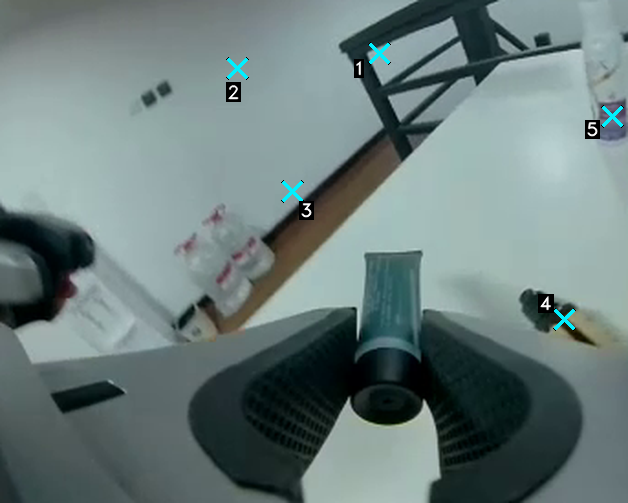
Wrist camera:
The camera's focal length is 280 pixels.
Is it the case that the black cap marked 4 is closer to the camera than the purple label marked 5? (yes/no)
Yes.
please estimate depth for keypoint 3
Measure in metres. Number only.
2.36
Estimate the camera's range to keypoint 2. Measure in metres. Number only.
1.85
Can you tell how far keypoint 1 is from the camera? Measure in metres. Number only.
2.10
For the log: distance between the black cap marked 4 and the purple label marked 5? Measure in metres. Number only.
0.21
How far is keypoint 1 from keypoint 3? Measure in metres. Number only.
1.56
